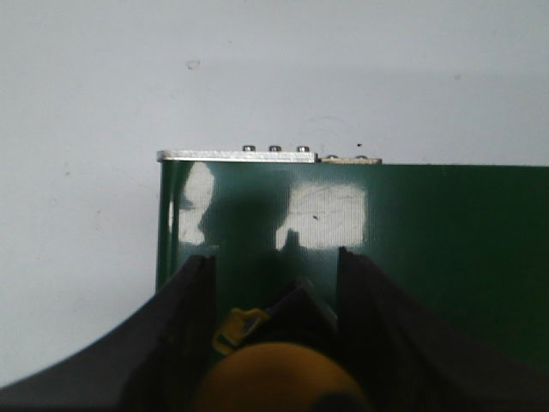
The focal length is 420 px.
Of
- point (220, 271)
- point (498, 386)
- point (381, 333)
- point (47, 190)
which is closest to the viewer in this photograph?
point (498, 386)

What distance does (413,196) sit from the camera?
8.34 inches

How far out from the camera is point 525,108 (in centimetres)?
28.8

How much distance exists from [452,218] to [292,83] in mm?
136

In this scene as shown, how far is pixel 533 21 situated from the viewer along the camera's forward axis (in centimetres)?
29.7

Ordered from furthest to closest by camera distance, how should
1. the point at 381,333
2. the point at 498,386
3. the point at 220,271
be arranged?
the point at 220,271
the point at 381,333
the point at 498,386

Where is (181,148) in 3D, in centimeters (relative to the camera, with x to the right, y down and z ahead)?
(-6.2, -2.6, 27.8)

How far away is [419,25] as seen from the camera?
294 millimetres

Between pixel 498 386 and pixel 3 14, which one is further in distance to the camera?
pixel 3 14

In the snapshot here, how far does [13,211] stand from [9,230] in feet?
0.040

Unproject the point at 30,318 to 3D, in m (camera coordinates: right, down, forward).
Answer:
(-0.153, 0.083, 0.266)

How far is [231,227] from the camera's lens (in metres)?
0.208

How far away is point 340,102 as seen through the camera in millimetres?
285

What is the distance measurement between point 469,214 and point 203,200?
13.3 cm

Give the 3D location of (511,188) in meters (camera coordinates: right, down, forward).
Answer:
(0.119, 0.001, 0.214)

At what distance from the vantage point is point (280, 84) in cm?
28.5

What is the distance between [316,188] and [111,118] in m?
0.153

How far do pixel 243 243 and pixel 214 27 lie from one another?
160 millimetres

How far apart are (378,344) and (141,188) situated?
0.215 metres

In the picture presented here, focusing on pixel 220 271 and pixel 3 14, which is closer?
pixel 220 271

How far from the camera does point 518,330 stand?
208mm

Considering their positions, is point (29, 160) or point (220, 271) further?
point (29, 160)

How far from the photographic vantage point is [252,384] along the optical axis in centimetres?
9.3
